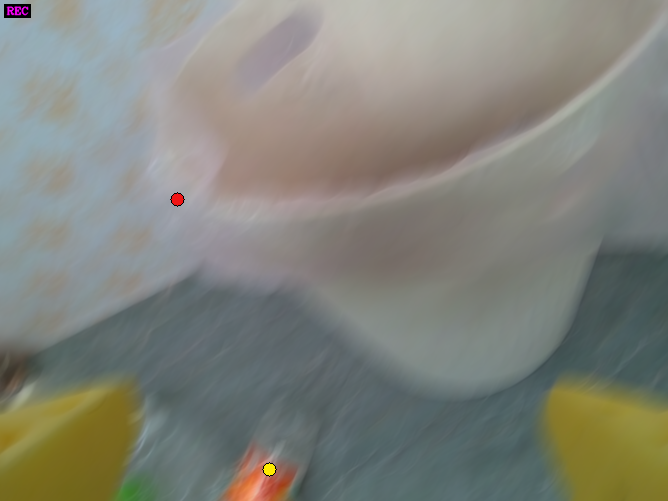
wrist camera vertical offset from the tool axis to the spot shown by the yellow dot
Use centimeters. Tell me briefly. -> About 24.8 cm down.
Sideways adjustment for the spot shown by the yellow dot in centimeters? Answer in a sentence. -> It comes to 5.9 cm to the left.
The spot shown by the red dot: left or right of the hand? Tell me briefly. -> Confirmed: left.
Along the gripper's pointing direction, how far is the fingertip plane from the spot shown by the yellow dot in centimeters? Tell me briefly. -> Close to 15.8 cm.
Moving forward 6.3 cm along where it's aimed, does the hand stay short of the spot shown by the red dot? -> yep
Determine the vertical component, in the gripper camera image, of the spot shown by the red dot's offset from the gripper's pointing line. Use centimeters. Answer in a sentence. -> Move 1.4 cm up.
